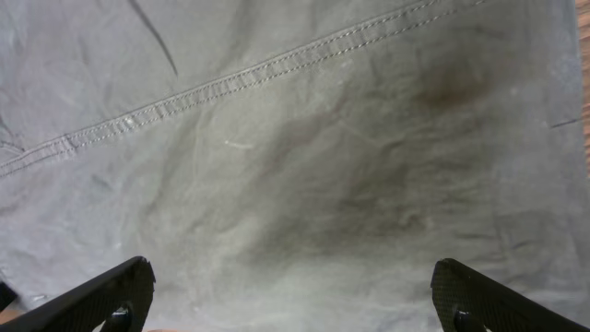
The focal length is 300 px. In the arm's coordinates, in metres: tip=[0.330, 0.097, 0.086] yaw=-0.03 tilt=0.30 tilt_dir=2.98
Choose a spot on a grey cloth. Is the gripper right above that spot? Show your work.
Grey cloth: pixel (375, 156)
Going straight down, the gripper lands at: (340, 165)
Gap right in the image ~ 0.020 m
Gap up in the image ~ 0.009 m
Image right, in the arm's axes = (cos(yaw), sin(yaw)) = (cos(-0.03), sin(-0.03)) = (1.000, -0.030)
Image up, in the arm's axes = (-sin(yaw), cos(yaw)) = (0.030, 1.000)
Move = gap right * image right + gap up * image up = 0.020 * (1.000, -0.030) + 0.009 * (0.030, 1.000) = (0.020, 0.008) m
New position = tip + move = (0.330, 0.097) + (0.020, 0.008) = (0.350, 0.105) m
Length of the move = sqrt(0.020**2 + 0.008**2) = 0.022 m
Lined up (within 0.02 m)? 0.022 >= 0.02, so no
